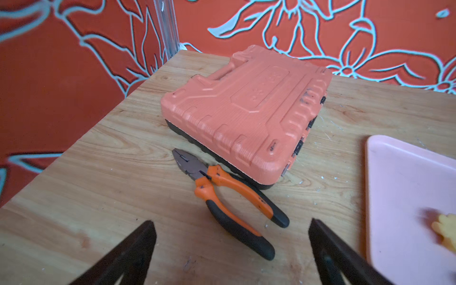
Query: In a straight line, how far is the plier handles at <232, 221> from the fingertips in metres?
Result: 0.073 m
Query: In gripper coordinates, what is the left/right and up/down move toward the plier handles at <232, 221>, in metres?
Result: right: 0.001 m, down: 0.056 m
